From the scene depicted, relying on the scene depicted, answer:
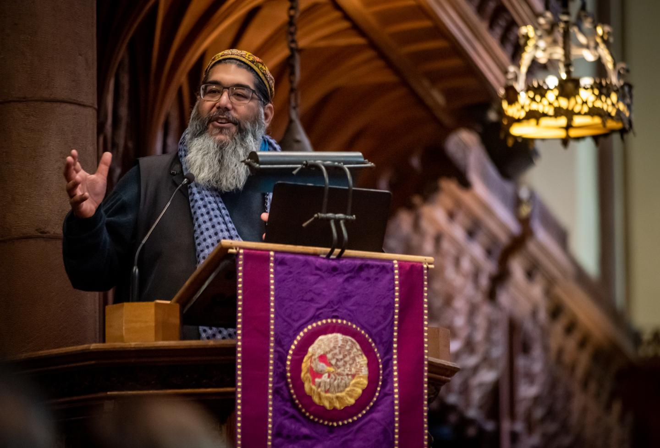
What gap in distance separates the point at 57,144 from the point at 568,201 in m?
20.6

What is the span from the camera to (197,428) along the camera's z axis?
5.68 meters

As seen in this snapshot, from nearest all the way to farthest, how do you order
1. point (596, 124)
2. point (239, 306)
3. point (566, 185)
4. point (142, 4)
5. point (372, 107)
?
point (239, 306)
point (142, 4)
point (596, 124)
point (372, 107)
point (566, 185)

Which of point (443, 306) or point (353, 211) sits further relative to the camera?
point (443, 306)

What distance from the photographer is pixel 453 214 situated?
19.9 meters

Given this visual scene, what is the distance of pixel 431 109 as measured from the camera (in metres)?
16.3

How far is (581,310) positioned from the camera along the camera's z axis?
24.4 meters

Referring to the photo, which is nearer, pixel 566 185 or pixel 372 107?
pixel 372 107

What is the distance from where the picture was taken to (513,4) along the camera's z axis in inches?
622

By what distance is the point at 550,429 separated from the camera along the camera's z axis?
2205 centimetres

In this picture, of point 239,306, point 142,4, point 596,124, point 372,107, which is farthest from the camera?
point 372,107

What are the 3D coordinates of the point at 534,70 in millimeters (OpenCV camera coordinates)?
(1323, -995, 15361)

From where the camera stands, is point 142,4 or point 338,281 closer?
point 338,281

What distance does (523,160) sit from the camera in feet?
52.5

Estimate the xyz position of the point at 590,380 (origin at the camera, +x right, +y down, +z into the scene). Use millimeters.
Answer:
(2768, 1665, 25189)

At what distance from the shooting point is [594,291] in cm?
2548

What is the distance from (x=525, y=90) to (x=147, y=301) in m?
7.07

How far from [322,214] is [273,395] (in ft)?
1.50

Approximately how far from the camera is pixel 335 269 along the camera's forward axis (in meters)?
5.94

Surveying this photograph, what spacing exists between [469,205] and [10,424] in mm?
14448

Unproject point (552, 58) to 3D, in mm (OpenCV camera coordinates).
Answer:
(1359, -1011, 14483)

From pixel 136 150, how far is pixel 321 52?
343cm

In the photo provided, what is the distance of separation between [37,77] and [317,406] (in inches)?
118
